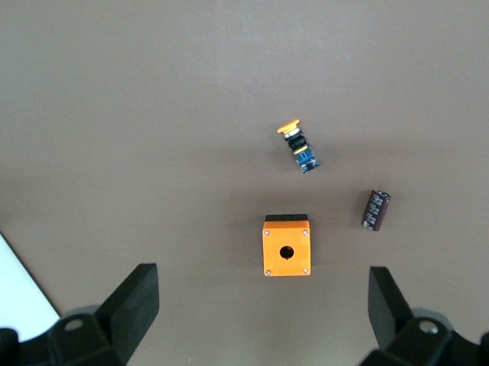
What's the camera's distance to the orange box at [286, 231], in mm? 547 mm
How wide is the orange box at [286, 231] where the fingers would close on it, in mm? 71 mm
